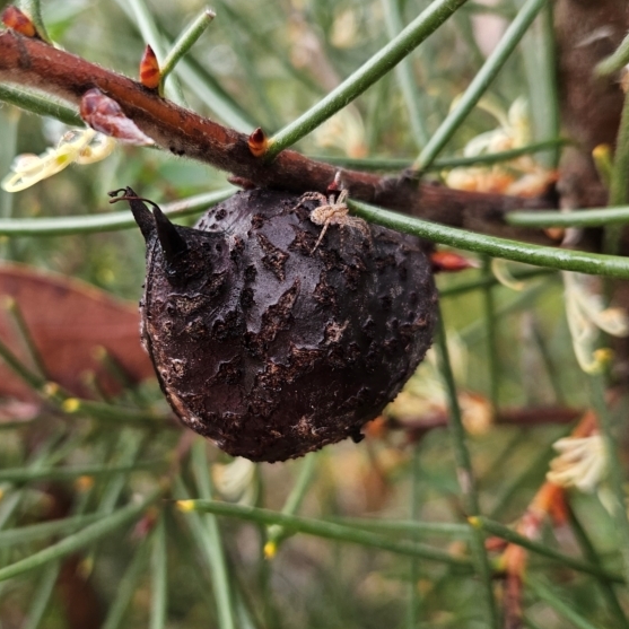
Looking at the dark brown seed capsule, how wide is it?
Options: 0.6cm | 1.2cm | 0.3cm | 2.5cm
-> 2.5cm
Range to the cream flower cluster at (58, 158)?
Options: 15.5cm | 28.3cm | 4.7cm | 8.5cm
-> 8.5cm
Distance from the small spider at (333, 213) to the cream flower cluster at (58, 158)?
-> 2.3cm
